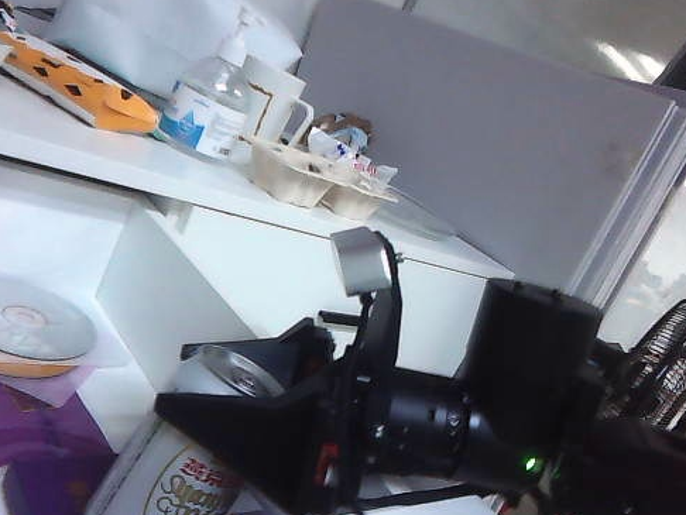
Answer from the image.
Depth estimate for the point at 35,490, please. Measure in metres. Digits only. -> 0.377
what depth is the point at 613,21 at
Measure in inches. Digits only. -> 56.7
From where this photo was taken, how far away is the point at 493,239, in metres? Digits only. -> 1.050
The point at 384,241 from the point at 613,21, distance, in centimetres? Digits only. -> 134.9
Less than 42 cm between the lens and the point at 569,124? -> no
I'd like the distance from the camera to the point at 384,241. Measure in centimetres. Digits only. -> 32.2
